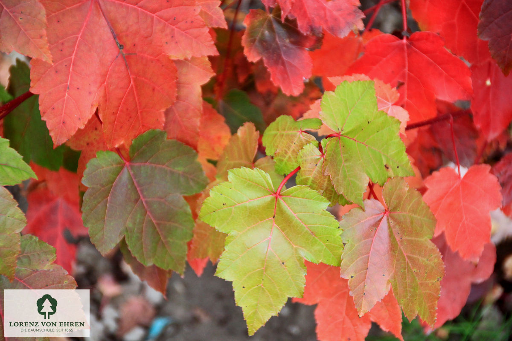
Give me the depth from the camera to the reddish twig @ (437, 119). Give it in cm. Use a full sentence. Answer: From the viewpoint of this photo, the reddish twig @ (437, 119) is 28.6 cm away.
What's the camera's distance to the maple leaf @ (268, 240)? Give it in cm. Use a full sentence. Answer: Judging by eye, the maple leaf @ (268, 240) is 22.2 cm from the camera.
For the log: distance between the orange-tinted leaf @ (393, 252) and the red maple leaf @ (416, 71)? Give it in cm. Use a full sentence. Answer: The red maple leaf @ (416, 71) lies at a distance from the orange-tinted leaf @ (393, 252) of about 12.0 cm.
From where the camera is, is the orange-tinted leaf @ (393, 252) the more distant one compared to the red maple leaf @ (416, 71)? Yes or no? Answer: No
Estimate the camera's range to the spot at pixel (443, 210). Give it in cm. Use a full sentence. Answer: The distance between the lens and the spot at pixel (443, 210) is 27.9 cm.
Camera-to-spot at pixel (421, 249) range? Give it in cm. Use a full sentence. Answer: The spot at pixel (421, 249) appears at a camera distance of 23.2 cm.
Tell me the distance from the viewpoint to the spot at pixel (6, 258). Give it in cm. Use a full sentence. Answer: The depth of the spot at pixel (6, 258) is 21.0 cm.
